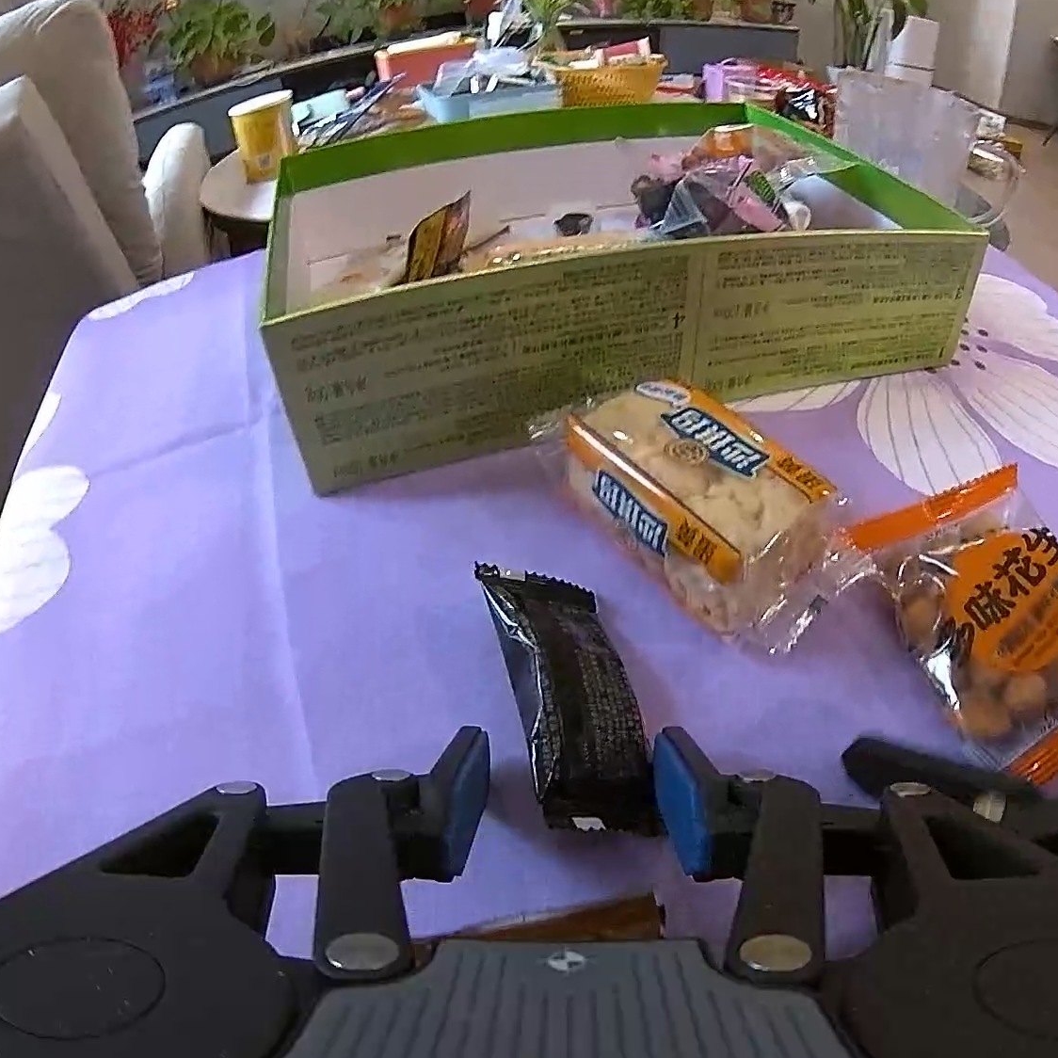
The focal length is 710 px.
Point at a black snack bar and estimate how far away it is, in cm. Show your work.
Position in the image: (574, 696)
Opposite edges: (519, 713), (629, 682)
Apparent size = sqrt((629 - 519)^2 + (713 - 682)^2) = 114 px
Physical size: about 2.6 cm
Depth = focal length * physical size / apparent size = 710 * 2.6 / 114 = 16.2 cm
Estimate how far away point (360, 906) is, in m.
0.067
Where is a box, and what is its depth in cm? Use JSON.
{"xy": [624, 347], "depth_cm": 22.4}
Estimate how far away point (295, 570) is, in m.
0.209
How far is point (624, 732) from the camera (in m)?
0.149
